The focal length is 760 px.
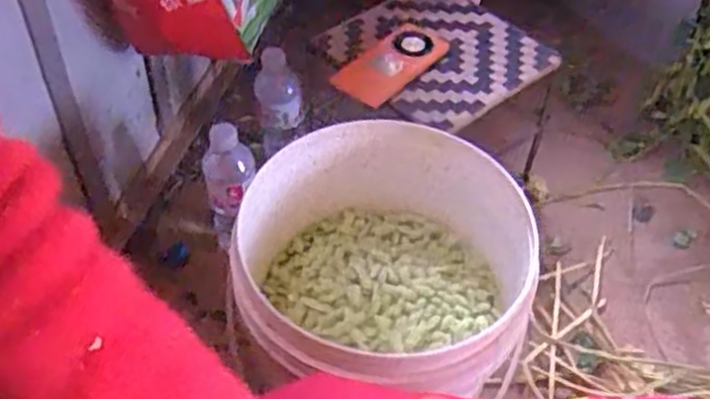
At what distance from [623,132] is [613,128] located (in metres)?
0.016

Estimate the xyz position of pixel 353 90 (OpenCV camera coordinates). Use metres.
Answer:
(-0.002, -0.130, 0.911)

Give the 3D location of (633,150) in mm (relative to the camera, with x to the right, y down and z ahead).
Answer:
(423, -74, 1143)

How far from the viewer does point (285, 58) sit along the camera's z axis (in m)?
0.986

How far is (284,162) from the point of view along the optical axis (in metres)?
0.756

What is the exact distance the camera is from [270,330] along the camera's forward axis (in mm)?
624

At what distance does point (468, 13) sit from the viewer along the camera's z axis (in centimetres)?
98.5

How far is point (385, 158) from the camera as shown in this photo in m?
0.774

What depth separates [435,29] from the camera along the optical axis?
0.974 m

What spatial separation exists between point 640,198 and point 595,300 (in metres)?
0.207

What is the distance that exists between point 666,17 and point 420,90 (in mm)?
505

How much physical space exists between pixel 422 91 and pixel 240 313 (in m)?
0.377

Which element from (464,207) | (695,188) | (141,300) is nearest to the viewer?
(141,300)

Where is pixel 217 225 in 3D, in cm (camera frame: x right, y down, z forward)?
(-18.6, 3.5, 103.5)

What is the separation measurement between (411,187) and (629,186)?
0.467m

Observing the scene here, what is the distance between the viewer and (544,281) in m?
0.989

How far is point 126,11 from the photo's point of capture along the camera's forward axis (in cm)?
79.0

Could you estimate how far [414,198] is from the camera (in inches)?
31.38

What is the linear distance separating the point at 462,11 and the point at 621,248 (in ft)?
1.291

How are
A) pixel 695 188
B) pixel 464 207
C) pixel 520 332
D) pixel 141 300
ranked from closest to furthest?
pixel 141 300 < pixel 520 332 < pixel 464 207 < pixel 695 188

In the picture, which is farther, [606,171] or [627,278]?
[606,171]

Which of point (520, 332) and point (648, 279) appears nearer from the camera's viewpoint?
point (520, 332)

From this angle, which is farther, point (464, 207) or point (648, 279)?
point (648, 279)
